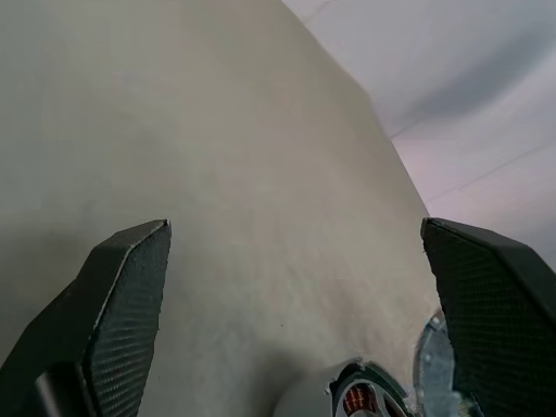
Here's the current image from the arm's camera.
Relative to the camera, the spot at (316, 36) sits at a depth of 74.0 centimeters.
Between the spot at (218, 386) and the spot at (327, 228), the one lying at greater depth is the spot at (327, 228).
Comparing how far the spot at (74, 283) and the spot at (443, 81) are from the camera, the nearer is the spot at (74, 283).
